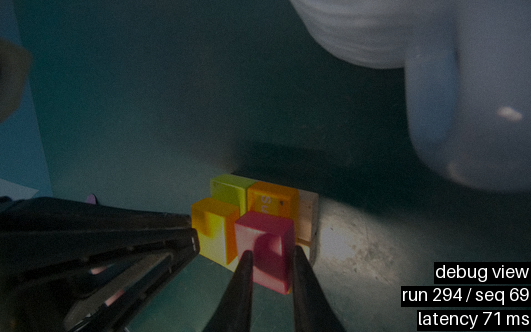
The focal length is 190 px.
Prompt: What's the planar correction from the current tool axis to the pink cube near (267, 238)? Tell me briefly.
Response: 0.1 centimeters right and 1.4 centimeters up.

